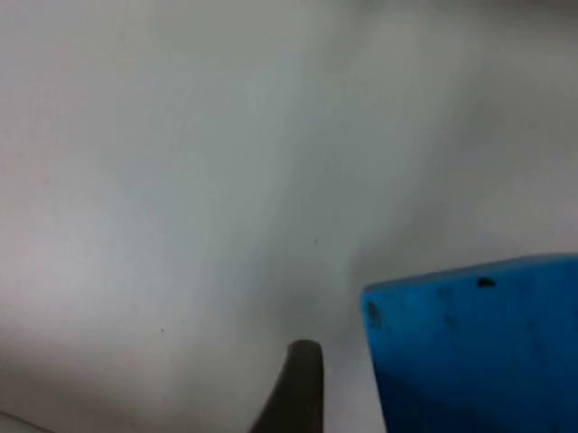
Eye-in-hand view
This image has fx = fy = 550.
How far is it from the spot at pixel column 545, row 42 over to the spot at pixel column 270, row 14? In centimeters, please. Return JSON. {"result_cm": 8.2}
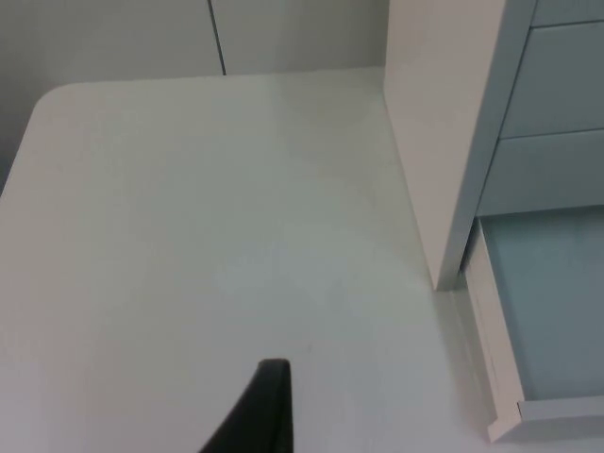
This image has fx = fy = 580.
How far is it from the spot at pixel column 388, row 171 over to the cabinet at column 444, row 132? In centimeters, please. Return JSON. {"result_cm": 17.1}
